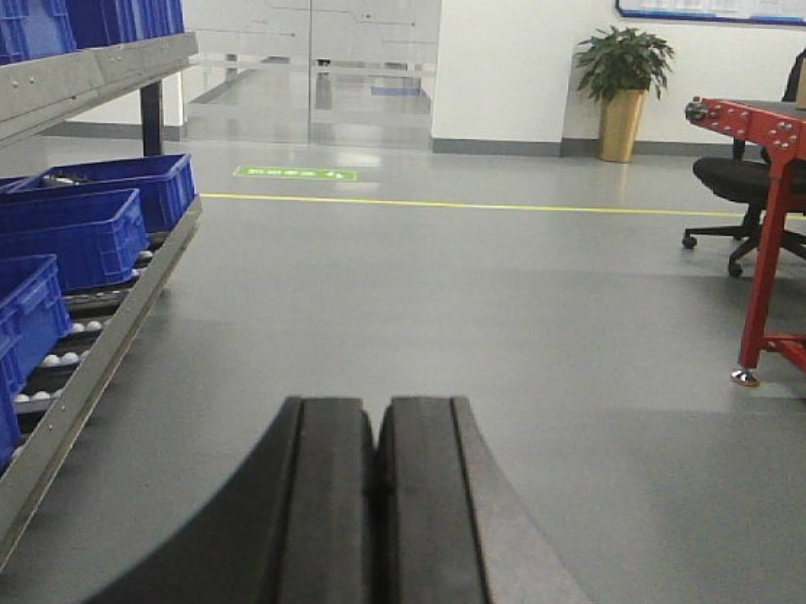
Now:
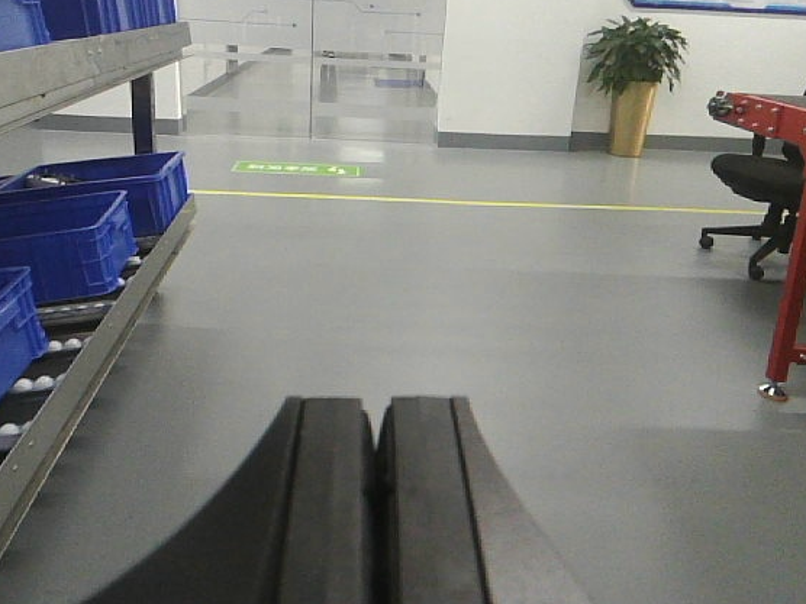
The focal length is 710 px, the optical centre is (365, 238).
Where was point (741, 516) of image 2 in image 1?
[708, 485]
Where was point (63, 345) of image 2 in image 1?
[85, 327]
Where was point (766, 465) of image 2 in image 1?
[733, 442]
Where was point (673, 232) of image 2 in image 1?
[659, 233]
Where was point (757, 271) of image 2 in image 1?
[736, 269]
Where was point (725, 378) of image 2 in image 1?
[700, 365]
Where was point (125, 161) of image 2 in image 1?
[135, 162]
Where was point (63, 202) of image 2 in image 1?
[79, 199]
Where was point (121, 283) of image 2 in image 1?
[135, 273]
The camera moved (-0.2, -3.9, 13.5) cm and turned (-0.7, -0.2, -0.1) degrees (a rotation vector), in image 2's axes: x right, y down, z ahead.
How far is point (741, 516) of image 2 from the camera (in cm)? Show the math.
Same point in image 1: (708, 485)
Lens distortion: small
Without the rotation = (708, 485) rotated by (0.7, 0.2, 0.1) degrees = (709, 476)
Parallax in y = 476 - 516 = -40 px
Pixels from centre = 476 - 238 = 238 px
Depth = (focal length × move down - pixels from centre × move ahead) / parallax = (710 × (-3.9) - 238 × 13.5) / (-40) = (-2769 - 3213) / (-40) = -5982 / (-40) = 149.6 cm
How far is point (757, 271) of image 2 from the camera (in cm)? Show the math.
Same point in image 1: (736, 269)
Lens distortion: small
Without the rotation = (736, 269) rotated by (0.7, 0.2, 0.1) degrees = (739, 261)
Parallax in x = 739 - 757 = -18 px
Pixels from centre = 739 - 365 = 374 px
Depth = (focal length × move right - pixels from centre × move ahead) / parallax = (710 × (-0.2) - 374 × 13.5) / (-18) = (-142 - 5049) / (-18) = -5191 / (-18) = 288.4 cm
